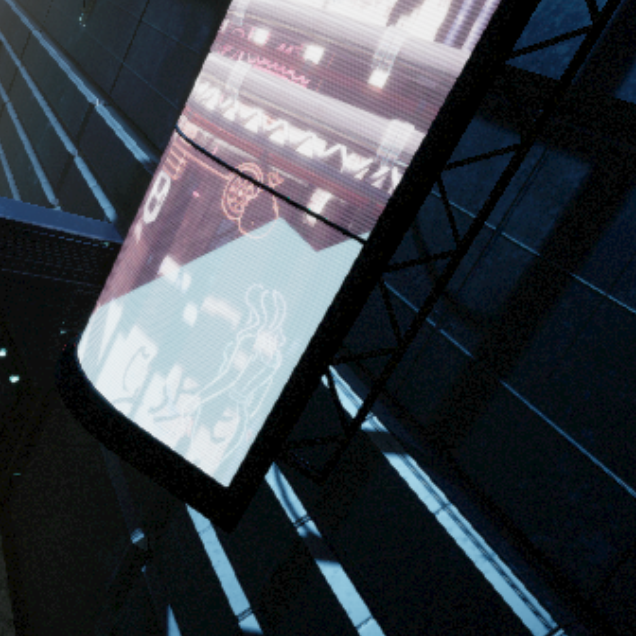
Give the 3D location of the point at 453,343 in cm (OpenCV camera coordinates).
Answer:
(84, 13, 418)

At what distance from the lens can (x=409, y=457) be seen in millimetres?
4180

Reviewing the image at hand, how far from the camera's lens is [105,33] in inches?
381

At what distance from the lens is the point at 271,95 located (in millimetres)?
5907

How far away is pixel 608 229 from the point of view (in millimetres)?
3565

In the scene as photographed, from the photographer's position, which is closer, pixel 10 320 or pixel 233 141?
pixel 233 141

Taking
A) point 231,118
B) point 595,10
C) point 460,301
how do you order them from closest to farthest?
point 595,10, point 460,301, point 231,118

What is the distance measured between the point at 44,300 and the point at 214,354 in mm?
2612

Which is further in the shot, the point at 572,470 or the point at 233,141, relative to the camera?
the point at 233,141

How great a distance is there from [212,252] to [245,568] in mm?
2717

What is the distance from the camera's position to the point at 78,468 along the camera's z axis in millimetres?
7356

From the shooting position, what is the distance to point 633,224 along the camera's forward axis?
137 inches

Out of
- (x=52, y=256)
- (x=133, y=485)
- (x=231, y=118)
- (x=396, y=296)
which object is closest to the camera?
(x=396, y=296)

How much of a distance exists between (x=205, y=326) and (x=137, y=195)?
2.49m

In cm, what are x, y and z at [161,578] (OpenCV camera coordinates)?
(-150, 236, 600)

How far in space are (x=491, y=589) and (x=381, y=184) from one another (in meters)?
2.69

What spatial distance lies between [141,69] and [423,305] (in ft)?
21.3

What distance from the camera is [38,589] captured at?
8133mm

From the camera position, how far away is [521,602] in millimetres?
3578

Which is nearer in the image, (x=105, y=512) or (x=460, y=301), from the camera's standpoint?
(x=460, y=301)

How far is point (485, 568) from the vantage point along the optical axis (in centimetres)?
370

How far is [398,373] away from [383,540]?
3.40 feet

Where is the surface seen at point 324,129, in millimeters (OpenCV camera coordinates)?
(54, -1695, 5279)
